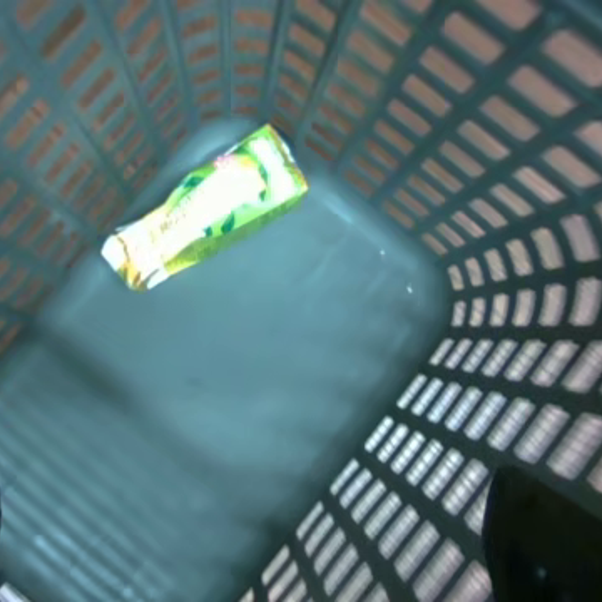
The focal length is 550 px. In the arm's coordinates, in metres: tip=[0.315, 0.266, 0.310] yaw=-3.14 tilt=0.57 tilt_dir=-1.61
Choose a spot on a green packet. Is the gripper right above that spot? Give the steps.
Green packet: pixel (239, 191)
Where the gripper would land: (218, 395)
Offset right in the picture ≈ 0.010 m
Offset up in the picture ≈ 0.135 m
Picture right, in the arm's axes = (cos(yaw), sin(yaw)) = (cos(-3.14), sin(-3.14)) = (-1.000, -0.002)
Picture up, in the arm's axes = (-sin(yaw), cos(yaw)) = (0.002, -1.000)
Move = offset right × picture right + offset up × picture up = 0.010 × (-1.000, -0.002) + 0.135 × (0.002, -1.000) = (-0.010, -0.135) m
Target = tip + move = (0.315, 0.266) + (-0.010, -0.135) = (0.305, 0.131) m
Distance to move = √((-0.010)² + (-0.135)²) = 0.135 m
Lined up (within 0.02 m)? 0.135 ≥ 0.02, so no
